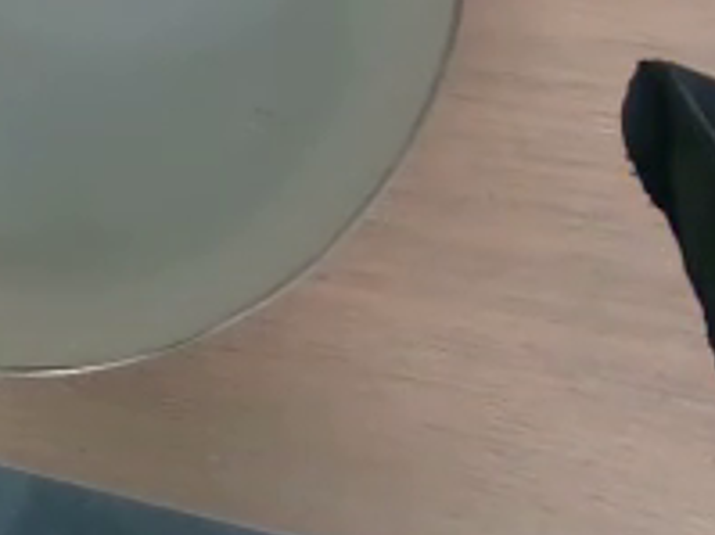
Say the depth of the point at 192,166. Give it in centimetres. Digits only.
21.6
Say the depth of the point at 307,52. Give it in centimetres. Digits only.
22.0
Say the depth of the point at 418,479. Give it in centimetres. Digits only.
20.9
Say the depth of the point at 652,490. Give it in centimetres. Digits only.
21.0
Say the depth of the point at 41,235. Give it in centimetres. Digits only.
21.2
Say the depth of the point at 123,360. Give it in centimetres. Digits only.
19.8
